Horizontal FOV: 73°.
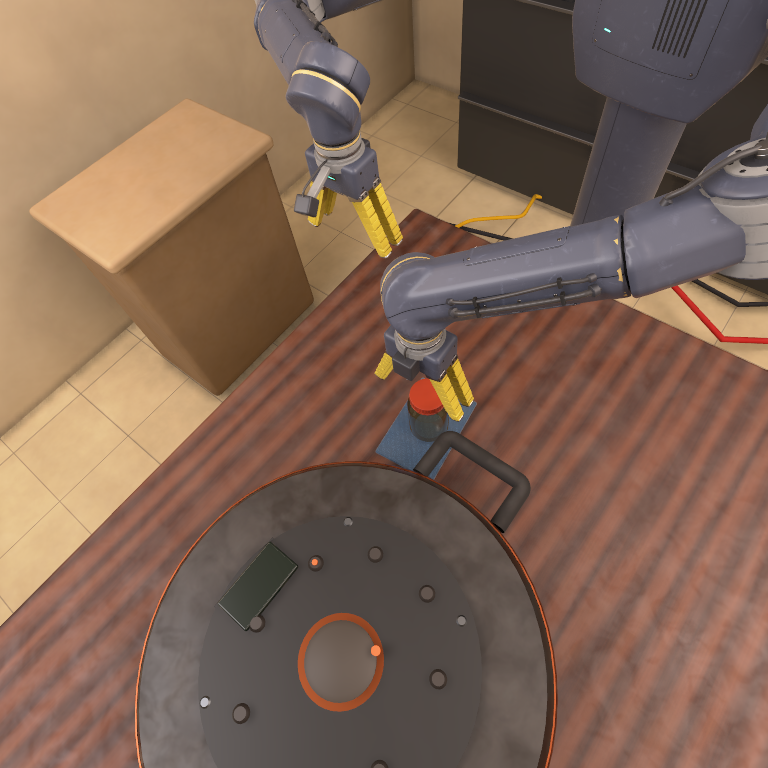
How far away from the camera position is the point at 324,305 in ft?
3.747

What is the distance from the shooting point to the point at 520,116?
6.301ft

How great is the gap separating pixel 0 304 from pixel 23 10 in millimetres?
845

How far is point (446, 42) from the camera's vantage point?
8.315 feet

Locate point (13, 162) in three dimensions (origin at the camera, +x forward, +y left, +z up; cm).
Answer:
(151.3, 107.9, 64.5)

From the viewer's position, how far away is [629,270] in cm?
46.9

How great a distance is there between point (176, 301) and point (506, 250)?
1.232 m

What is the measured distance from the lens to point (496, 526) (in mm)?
760

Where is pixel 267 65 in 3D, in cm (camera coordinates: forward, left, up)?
(203.1, 45.6, 124.6)

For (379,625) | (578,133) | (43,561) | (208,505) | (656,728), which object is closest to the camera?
(379,625)

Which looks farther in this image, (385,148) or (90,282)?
(385,148)

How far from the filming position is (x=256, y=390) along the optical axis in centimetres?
104.9

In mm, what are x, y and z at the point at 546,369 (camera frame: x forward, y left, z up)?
(1012, -317, 28)

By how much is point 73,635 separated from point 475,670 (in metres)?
0.658

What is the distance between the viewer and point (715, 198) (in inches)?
17.46

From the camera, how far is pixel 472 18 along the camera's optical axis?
1.795 meters

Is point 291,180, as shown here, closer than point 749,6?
No

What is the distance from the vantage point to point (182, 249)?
1.441m

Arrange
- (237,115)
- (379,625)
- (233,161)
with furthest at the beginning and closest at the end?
(237,115)
(233,161)
(379,625)

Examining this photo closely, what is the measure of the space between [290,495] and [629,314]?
0.763m

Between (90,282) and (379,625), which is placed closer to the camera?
(379,625)

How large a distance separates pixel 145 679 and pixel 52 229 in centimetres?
119.5

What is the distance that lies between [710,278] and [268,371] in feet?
5.850
